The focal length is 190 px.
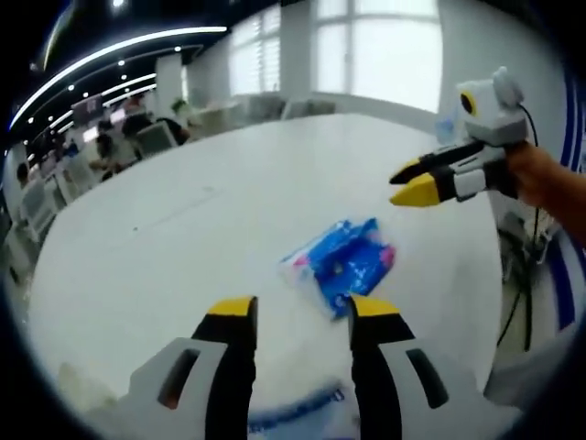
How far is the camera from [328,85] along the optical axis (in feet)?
7.053

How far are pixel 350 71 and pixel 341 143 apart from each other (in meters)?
1.944

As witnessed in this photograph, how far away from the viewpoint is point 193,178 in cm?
46.2

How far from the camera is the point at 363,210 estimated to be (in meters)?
0.345

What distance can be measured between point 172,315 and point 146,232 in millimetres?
201

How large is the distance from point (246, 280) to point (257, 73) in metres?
3.738

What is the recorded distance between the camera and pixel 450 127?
92.6 cm

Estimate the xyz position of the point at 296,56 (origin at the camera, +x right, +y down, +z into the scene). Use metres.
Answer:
(-0.066, -2.367, 2.178)

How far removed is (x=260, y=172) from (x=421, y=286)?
422 millimetres

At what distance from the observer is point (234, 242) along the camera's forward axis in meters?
0.277

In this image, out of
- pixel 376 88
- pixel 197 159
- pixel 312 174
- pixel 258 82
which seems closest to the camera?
pixel 312 174

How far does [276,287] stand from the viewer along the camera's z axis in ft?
0.715

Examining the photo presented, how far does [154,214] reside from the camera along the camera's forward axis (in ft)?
1.075

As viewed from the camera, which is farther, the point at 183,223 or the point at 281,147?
the point at 281,147

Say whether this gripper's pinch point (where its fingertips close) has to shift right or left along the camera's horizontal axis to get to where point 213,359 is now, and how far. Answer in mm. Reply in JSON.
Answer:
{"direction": "left", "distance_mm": 27}

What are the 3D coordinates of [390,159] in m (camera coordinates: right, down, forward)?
(0.299, -0.185, 0.580)

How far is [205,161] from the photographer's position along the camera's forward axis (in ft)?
1.844

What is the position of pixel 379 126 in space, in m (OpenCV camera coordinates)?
(0.529, -0.594, 1.133)

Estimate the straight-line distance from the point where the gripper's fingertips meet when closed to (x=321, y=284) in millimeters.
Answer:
80

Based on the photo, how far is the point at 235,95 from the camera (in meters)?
3.404

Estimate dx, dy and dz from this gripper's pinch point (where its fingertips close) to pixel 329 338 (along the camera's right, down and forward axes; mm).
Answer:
(31, 73, 42)

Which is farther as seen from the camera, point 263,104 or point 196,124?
point 196,124

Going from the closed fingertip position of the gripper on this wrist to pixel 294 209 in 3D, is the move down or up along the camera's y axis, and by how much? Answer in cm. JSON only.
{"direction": "up", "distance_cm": 6.1}

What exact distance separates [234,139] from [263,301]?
74.9cm

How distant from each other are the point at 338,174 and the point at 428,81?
1.991 metres

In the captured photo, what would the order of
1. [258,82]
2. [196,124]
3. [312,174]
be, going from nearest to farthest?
[312,174], [196,124], [258,82]

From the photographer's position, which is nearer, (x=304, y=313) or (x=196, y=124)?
(x=304, y=313)
